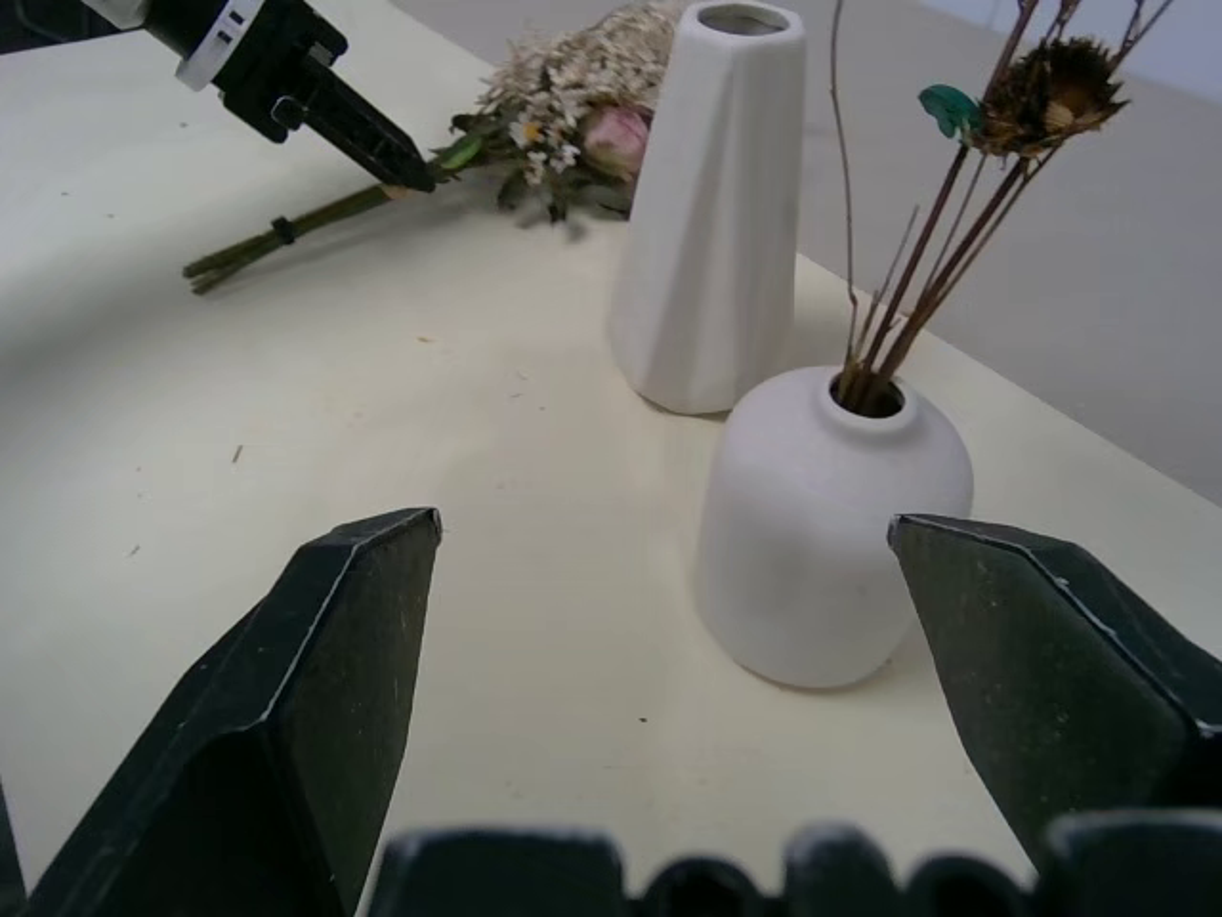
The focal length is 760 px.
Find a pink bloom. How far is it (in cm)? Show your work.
Location: (617, 132)
Endpoints: (608, 170), (624, 107)
Size in the image = √((624 − 608)² + (170 − 107)²) = 65 px
Physical size ≈ 3.4 cm
Depth = focal length × physical size / size in the image = 760 × 3.4 / 65 = 39.8 cm
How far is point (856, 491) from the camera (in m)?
0.196
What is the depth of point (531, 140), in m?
0.407
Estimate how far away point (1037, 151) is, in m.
0.161
